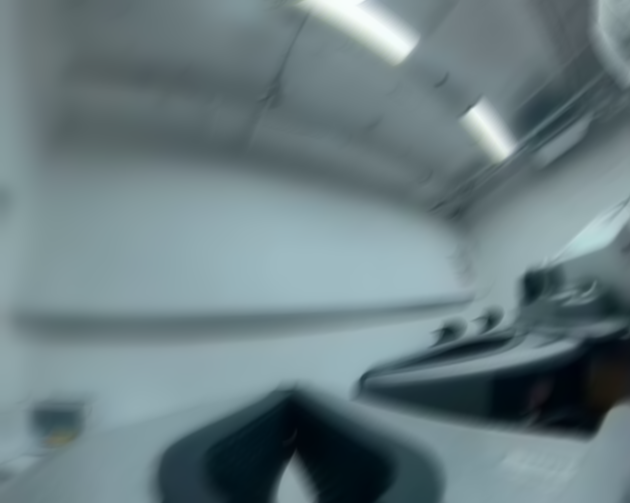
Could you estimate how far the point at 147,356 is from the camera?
About 1.13 m
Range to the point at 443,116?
About 2.36 m
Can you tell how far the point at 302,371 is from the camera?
About 1.59 m
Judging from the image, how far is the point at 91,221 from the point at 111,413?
About 1.21 m
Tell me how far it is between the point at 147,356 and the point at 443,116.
About 3.49 m
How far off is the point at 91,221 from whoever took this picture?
About 1.17 m
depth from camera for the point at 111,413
About 0.87 m
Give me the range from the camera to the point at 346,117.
About 2.32 m
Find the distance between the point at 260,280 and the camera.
About 1.61 m
